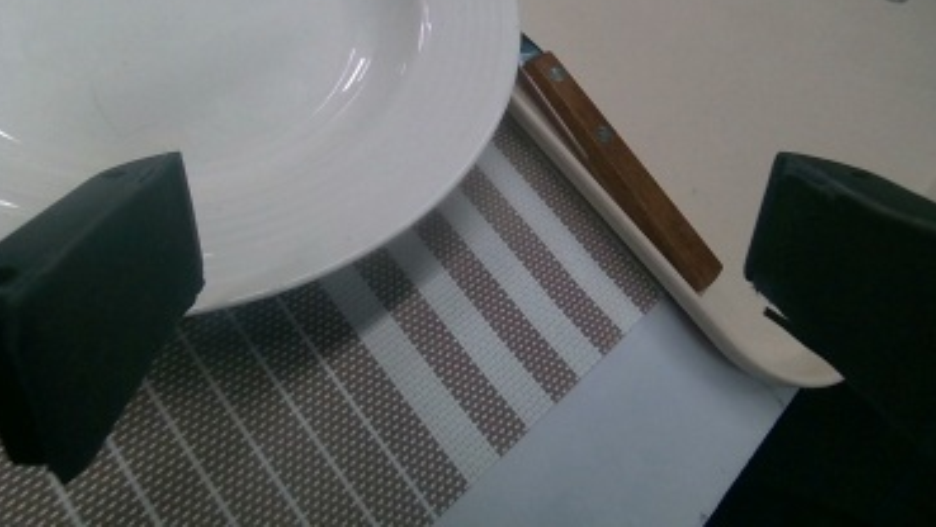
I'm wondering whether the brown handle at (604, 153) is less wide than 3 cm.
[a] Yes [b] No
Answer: a
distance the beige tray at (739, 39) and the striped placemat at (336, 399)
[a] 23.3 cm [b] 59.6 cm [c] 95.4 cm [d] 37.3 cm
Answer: a
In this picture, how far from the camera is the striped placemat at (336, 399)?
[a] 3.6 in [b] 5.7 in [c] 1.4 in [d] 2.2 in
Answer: b
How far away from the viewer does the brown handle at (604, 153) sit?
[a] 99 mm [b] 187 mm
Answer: b
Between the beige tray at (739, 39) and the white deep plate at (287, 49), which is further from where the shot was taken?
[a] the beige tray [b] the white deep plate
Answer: a
